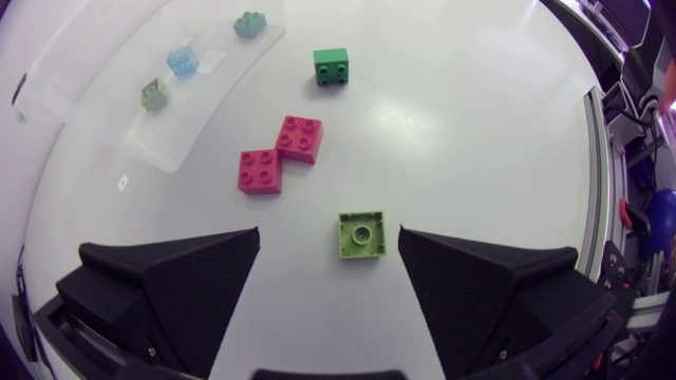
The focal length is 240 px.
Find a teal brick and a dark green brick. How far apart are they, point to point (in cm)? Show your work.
Teal brick: pixel (250, 21), depth: about 21.5 cm
Dark green brick: pixel (332, 67), depth: about 20.5 cm
Difference in the image plane: about 11.1 cm
Depth difference = 21.5 - 20.5 = 1.0 cm
Straight-line distance = sqrt(difference in the image plane^2 + depth difference^2) = sqrt(11.1^2 + 1.0^2) = 11.1 cm
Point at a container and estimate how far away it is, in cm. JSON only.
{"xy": [211, 95], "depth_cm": 23.7}
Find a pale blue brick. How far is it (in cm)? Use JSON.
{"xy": [182, 60], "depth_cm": 23.3}
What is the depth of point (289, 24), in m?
0.273
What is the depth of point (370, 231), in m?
0.157
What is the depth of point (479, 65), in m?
0.232
